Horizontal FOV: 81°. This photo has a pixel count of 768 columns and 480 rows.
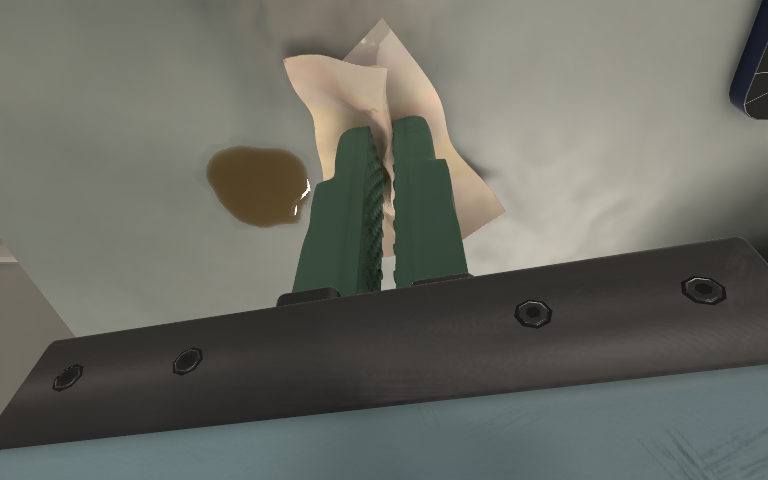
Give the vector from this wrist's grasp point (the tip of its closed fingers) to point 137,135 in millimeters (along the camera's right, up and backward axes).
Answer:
(-85, 5, -2)

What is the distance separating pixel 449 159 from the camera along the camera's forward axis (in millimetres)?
155

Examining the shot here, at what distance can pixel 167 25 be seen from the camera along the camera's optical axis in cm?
12.9

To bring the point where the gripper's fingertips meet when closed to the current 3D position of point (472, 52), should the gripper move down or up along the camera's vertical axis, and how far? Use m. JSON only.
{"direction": "up", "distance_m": 0.025}

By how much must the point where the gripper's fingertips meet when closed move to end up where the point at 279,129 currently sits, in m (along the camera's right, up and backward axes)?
(-0.036, 0.007, 0.000)

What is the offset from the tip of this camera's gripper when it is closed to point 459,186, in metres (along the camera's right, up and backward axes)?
(0.026, -0.011, -0.011)

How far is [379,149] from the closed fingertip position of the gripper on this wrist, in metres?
0.003

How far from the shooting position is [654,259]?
0.202 ft

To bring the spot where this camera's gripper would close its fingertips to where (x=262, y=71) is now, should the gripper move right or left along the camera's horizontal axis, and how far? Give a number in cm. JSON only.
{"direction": "left", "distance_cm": 3.9}

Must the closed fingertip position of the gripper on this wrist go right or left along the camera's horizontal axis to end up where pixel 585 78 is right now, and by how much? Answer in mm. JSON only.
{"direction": "right", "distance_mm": 60}

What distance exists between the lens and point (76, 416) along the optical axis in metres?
0.064

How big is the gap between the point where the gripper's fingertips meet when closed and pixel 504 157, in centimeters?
4.1

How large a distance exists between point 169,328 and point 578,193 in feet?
0.474

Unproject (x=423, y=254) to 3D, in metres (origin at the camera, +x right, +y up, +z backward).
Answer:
(0.008, -0.003, -0.091)

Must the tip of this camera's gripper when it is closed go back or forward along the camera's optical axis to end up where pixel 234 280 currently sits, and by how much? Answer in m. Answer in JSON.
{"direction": "forward", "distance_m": 0.048}

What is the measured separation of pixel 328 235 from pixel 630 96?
0.353ft

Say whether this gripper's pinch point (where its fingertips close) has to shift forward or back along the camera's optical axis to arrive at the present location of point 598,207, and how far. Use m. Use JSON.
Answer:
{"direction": "forward", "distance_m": 0.020}

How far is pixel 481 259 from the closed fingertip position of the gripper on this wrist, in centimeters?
6.7

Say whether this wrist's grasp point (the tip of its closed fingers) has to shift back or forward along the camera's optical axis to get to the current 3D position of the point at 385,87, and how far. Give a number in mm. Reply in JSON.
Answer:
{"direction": "back", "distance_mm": 18}

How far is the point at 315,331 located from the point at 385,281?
0.431 feet
